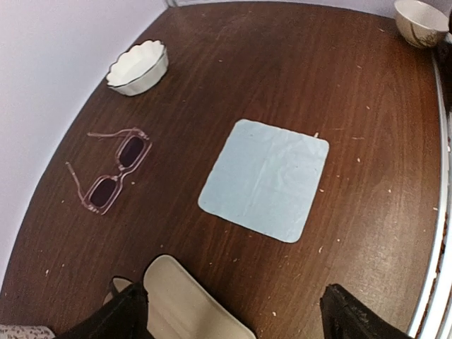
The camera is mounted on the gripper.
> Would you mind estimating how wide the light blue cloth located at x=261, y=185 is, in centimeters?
13.4 cm
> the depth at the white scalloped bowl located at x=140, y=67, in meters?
0.453 m
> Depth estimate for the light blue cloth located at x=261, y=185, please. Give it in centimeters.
28.9 cm
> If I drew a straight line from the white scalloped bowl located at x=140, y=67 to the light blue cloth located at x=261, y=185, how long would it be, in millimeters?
378 mm
